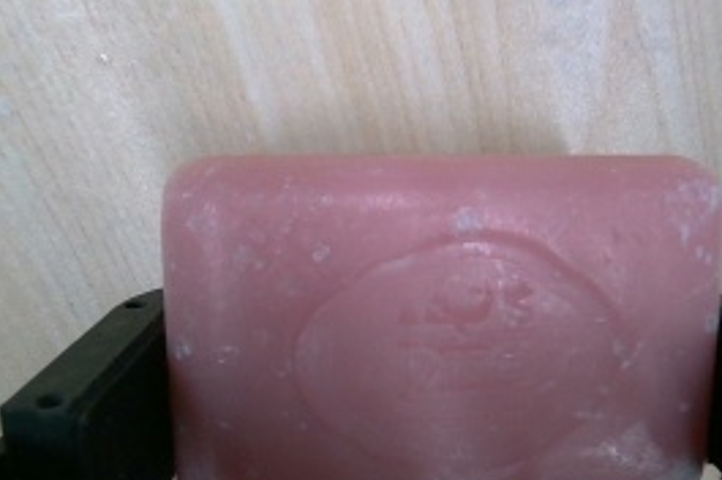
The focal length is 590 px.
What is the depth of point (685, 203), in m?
0.077
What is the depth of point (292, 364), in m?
0.075
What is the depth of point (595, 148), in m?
0.116
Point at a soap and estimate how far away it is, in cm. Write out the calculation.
Position in the image: (445, 315)
Edges: (170, 347), (712, 347)
Span in pixels = 712 - 170 = 542 px
True span: about 7.3 cm
Distance from the camera = focal length * true span / span in pixels = 590 * 7.3 / 542 = 7.9 cm
